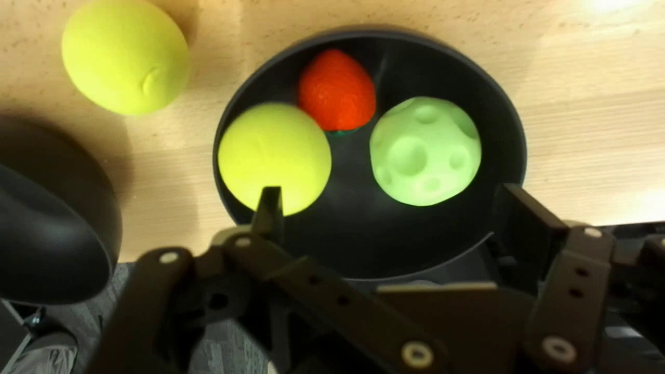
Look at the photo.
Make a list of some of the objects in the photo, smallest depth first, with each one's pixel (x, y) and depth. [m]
1. yellow ball: [127, 57], 0.184 m
2. yellow ball: [275, 144], 0.191 m
3. red strawberry: [334, 89], 0.203 m
4. green moon ball: [424, 151], 0.203 m
5. black bowl: [354, 229], 0.290 m
6. black bowl: [61, 226], 0.339 m

